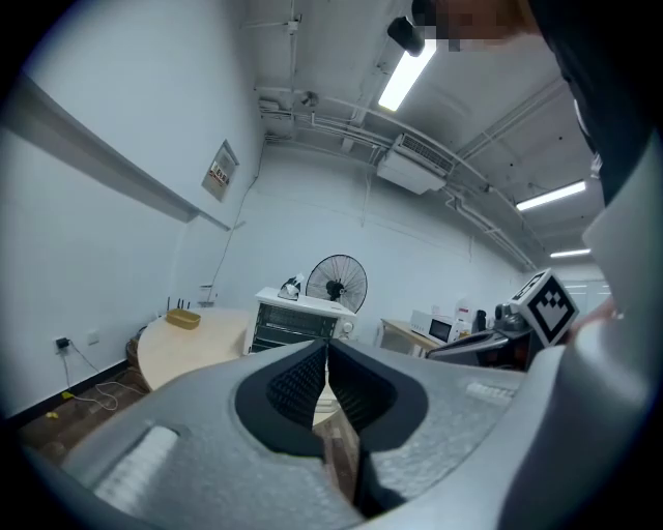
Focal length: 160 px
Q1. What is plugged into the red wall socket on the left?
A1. The socket isn't red; it holds a black plug.

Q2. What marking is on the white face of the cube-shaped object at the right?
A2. A black, blocky checkered pattern

Q3. is the oven seen at (290, 316) more distant from the lens than point (349, 319)
A3. yes

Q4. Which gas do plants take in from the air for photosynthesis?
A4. Carbon dioxide

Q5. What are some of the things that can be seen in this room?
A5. Fan, ovens, tables, ceiling lights, gripper

Q6. Find the distance between the oven seen at (290, 316) and point (244, 330). Tell me briefly.
A6. Roughly 0.28 m.

